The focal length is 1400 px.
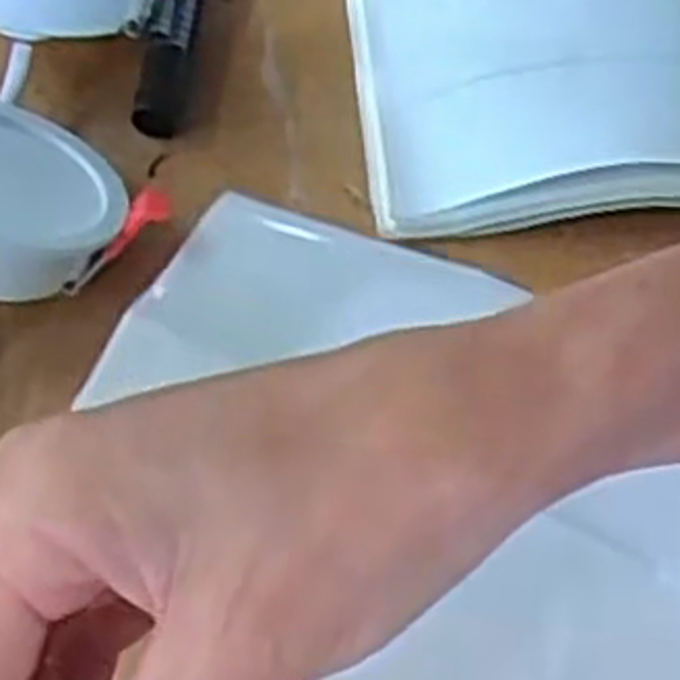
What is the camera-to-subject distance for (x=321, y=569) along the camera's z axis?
0.705 feet

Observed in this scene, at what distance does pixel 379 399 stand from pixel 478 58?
213 mm

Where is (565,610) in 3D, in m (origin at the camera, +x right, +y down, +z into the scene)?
(0.052, 0.063, 0.322)

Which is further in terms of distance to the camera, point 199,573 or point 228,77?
point 228,77

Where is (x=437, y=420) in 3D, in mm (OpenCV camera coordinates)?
(15, 13, 218)

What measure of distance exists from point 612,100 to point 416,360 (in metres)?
0.192

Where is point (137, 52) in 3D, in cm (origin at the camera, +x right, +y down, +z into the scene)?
(-6.2, -8.7, 42.7)

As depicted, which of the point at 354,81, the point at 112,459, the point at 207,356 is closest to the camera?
the point at 112,459

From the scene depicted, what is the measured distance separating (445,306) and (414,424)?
15.1 centimetres

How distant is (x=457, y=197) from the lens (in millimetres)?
388

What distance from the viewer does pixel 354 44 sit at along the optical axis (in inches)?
16.98

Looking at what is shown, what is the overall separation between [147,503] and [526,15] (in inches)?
9.81

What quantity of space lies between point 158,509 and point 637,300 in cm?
9.0

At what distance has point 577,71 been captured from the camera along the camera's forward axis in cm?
40.3

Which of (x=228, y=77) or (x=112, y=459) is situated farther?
(x=228, y=77)

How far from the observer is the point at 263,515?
0.215m

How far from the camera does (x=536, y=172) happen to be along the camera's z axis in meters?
0.382

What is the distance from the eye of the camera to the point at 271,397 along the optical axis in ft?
0.740

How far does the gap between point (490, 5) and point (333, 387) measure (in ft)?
0.751

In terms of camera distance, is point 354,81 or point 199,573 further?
point 354,81

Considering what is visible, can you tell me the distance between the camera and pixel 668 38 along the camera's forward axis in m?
0.410

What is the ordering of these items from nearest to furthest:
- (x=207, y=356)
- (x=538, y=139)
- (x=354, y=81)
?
(x=207, y=356)
(x=538, y=139)
(x=354, y=81)

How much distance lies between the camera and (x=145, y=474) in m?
0.217
